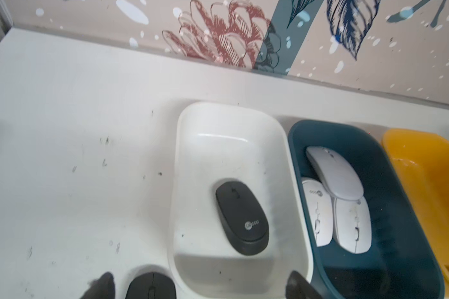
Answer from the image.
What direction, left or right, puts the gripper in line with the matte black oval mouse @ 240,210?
right
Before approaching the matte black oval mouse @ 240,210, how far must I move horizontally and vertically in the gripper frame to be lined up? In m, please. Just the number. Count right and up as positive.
[0.055, -0.100]
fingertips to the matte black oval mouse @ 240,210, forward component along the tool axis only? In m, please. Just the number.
0.167
